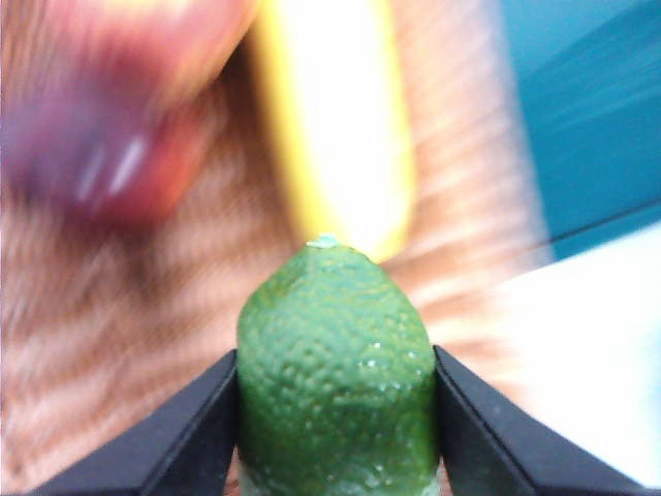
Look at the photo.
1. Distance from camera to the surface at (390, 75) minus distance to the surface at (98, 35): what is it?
The offset in depth of the surface at (390, 75) relative to the surface at (98, 35) is 36 mm.
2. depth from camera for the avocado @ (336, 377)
Measured from the camera, the avocado @ (336, 377) is 103 mm away.
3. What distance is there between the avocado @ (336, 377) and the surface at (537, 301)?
Measured in 3D, the distance from the avocado @ (336, 377) to the surface at (537, 301) is 170 mm.
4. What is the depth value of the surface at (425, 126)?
Seen from the camera, the surface at (425, 126) lies at a depth of 194 mm.
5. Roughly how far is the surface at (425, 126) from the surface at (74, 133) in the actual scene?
A string stretched from the surface at (425, 126) to the surface at (74, 133) would measure 129 mm.
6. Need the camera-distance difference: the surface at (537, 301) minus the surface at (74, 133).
Taking the surface at (74, 133) as the reference, the surface at (537, 301) is farther away by 87 mm.
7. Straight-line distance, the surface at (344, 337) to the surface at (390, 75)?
The Euclidean distance from the surface at (344, 337) to the surface at (390, 75) measures 130 mm.
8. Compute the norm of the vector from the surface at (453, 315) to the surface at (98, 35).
The estimated distance from the surface at (98, 35) to the surface at (453, 315) is 170 mm.
